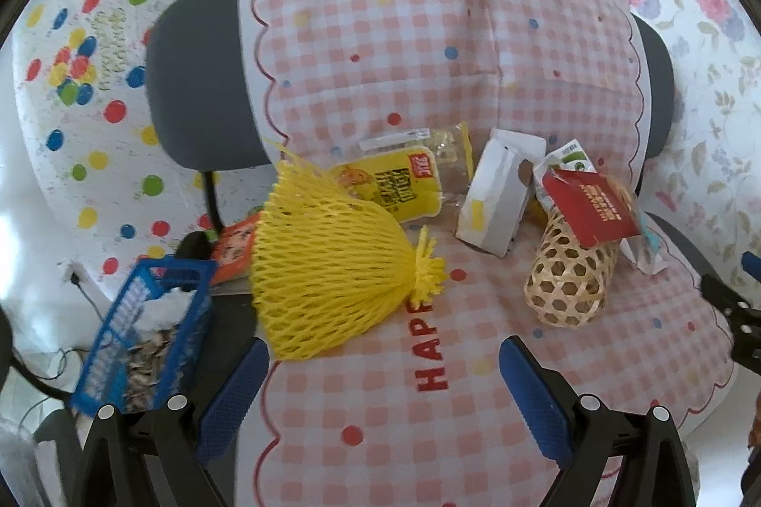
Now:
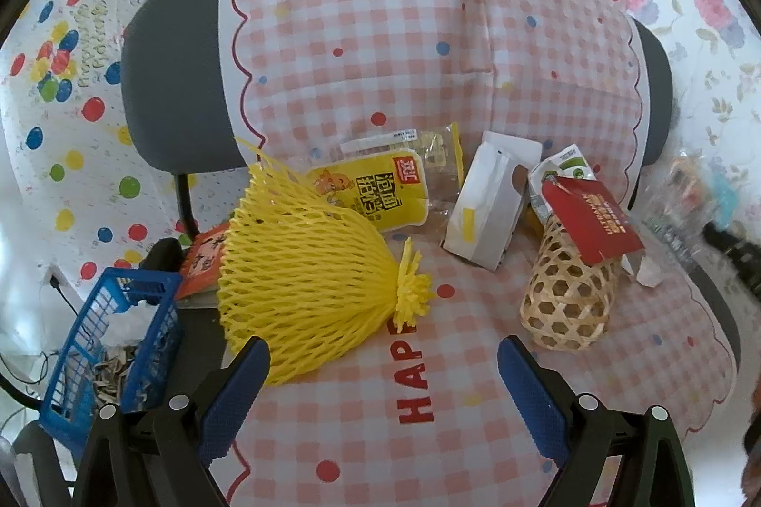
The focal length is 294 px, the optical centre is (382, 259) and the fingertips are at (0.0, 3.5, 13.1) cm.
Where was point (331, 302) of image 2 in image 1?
[355, 283]
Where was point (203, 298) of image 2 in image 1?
[234, 285]
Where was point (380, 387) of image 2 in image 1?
[400, 359]
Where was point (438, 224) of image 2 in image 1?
[450, 215]
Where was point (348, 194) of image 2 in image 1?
[367, 188]
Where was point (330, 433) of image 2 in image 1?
[354, 401]
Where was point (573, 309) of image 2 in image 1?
[570, 288]
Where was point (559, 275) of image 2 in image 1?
[557, 257]
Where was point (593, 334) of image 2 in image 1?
[590, 310]
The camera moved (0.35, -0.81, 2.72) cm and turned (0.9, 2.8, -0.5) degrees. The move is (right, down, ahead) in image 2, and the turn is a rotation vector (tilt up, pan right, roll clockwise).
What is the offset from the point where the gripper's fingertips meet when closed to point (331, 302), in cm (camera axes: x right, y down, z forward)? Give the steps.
Same point in image 1: (355, 283)
Lens distortion: too large to triangulate
Estimated depth: about 20.4 cm
Right of the camera = (x - centre x) * depth / focal length = (331 - 382) * 20.4 / 294 = -3.5 cm
Down from the camera = (y - centre y) * depth / focal length = (302 - 259) * 20.4 / 294 = 3.0 cm
Offset = (right, down, depth) - fingertips = (-3.5, 3.0, 20.4) - (0.0, 3.5, 13.1) = (-3.5, -0.5, 7.3) cm
Would closing now pinch that exact spot? no
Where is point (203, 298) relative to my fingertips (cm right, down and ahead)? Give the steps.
Same point in image 1: (234, 285)
Lens distortion: too large to triangulate
Estimated depth: about 24.3 cm
Right of the camera: about -17.2 cm
Down from the camera: about 3.8 cm
Offset = (right, down, depth) - fingertips = (-17.2, 3.8, 24.3) - (0.0, 3.5, 13.1) = (-17.2, 0.3, 11.2) cm
Would closing now pinch that exact spot? no
